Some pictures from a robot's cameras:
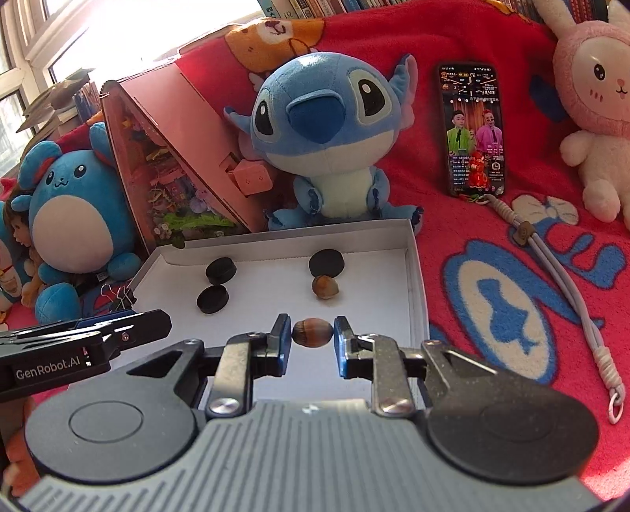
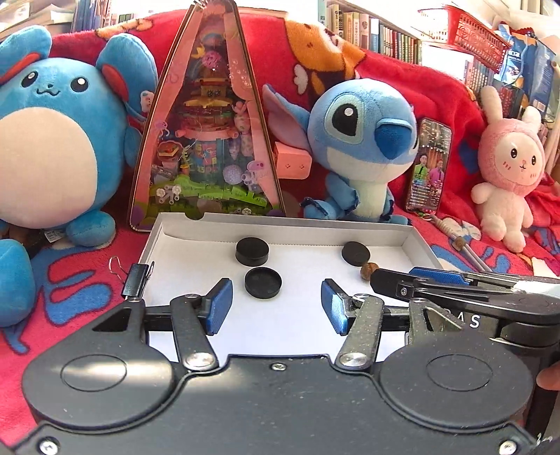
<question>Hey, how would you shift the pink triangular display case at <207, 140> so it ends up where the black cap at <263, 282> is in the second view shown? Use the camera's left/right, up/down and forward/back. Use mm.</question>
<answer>56 right, 134 down, 10 back</answer>
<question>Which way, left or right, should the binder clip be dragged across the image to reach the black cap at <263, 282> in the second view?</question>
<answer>right</answer>
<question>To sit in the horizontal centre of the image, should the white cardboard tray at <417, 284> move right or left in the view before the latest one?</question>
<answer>left</answer>
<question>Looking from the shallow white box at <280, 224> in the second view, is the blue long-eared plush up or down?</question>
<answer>up</answer>
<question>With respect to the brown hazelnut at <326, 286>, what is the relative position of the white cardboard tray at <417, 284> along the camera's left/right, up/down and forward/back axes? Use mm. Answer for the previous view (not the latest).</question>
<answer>65 right, 5 up, 37 back</answer>
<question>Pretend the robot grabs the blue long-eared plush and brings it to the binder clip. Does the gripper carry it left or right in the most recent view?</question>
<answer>left</answer>
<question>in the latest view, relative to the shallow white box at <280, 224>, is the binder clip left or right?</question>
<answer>left</answer>
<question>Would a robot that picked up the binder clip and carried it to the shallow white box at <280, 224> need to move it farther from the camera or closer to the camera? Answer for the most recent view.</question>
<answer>farther</answer>
